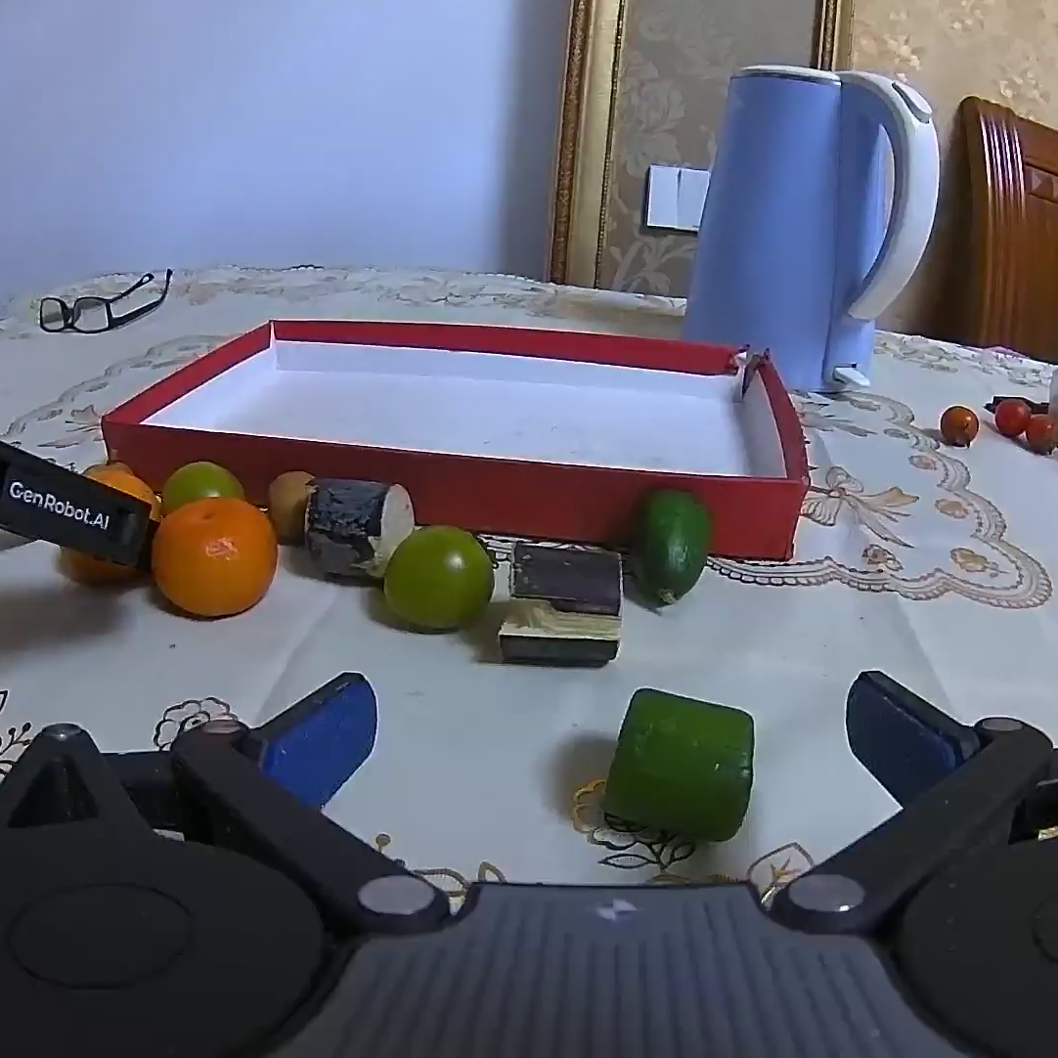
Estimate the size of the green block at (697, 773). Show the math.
Physical size ≈ 3.2 cm
Edges: (614, 754), (752, 786)
Size in the image = √((752 - 614)² + (786 - 754)²) = 142 px
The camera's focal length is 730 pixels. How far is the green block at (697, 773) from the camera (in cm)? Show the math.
Distance = focal length × physical size / size in the image = 730 × 3.2 / 142 = 16.5 cm
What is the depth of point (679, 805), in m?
0.16
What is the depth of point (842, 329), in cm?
49.0
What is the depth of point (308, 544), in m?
0.24
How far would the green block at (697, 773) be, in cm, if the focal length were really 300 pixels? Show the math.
Distance = focal length × physical size / size in the image = 300 × 3.2 / 142 = 6.8 cm
